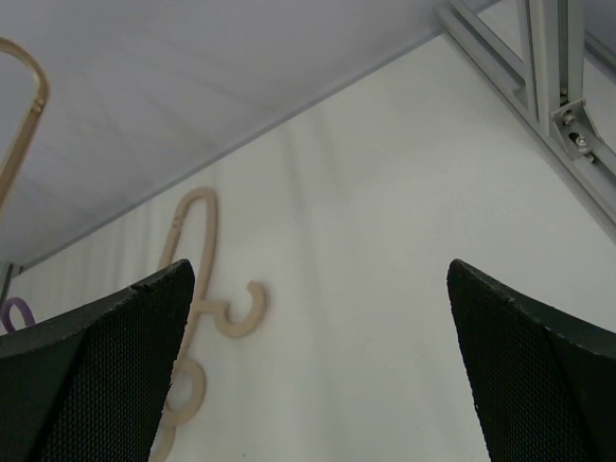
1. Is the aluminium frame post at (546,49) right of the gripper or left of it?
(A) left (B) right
(B)
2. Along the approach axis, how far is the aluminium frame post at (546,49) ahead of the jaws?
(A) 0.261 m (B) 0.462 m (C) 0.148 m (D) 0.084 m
(A)
